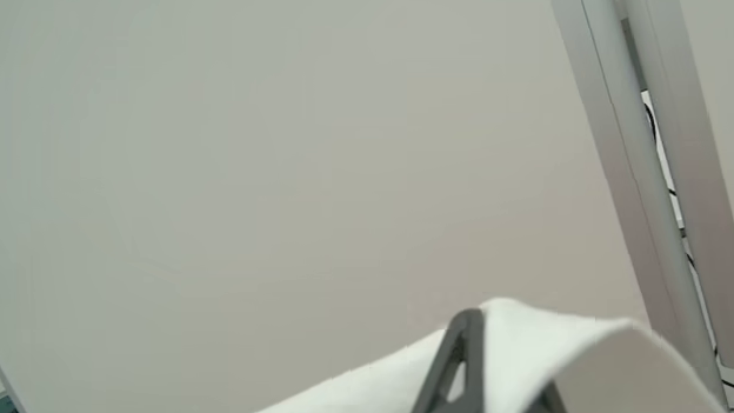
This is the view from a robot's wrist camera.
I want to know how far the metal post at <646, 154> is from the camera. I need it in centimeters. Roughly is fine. The depth is 34 cm.
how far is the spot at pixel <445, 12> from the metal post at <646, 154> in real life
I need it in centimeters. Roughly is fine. I get 16 cm.
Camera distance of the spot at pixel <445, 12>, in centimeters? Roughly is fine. Maybe 39 cm.
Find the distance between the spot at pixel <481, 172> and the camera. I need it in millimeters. About 408 mm.
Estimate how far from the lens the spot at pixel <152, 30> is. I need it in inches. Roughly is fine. Maybe 21 in.
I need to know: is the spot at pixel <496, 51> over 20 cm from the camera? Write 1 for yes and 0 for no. 1
